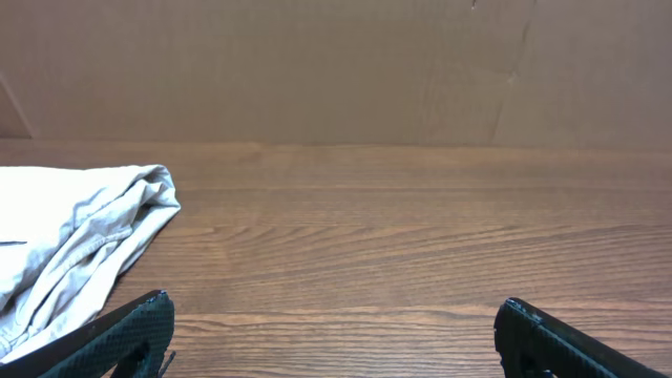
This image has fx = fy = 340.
| range to the pale cloth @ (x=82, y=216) from gripper tips | 0.314 m |
